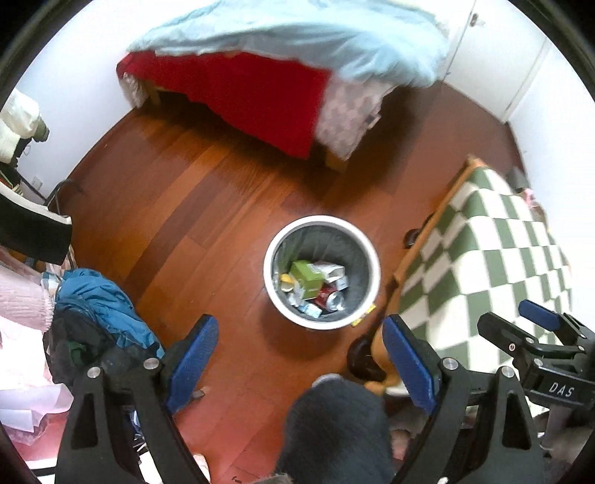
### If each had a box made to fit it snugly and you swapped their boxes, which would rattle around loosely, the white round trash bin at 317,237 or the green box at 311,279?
the green box

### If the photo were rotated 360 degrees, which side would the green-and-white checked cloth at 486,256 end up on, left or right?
right

